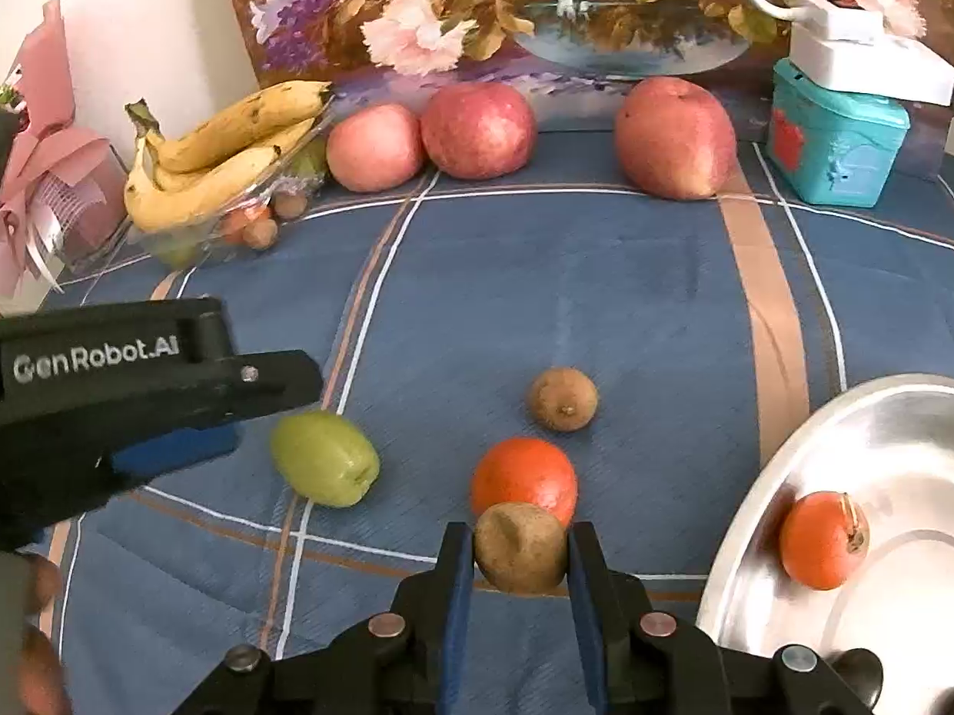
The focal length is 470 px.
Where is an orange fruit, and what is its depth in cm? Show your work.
Position in the image: (531, 471)
Edge pixels: (474, 473), (577, 485)
Span in pixels = √((577 − 474)² + (485 − 473)²) = 104 px
Actual span ≈ 3.5 cm
Distance from the camera = focal length × actual span ÷ span in pixels = 470 × 3.5 ÷ 104 = 15.8 cm
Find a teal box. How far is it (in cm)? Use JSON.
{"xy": [834, 145], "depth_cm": 19.4}
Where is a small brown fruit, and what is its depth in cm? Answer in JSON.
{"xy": [518, 540], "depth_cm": 11.1}
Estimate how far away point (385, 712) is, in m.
0.061
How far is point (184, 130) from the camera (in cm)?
37.1
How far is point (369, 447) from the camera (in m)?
0.175
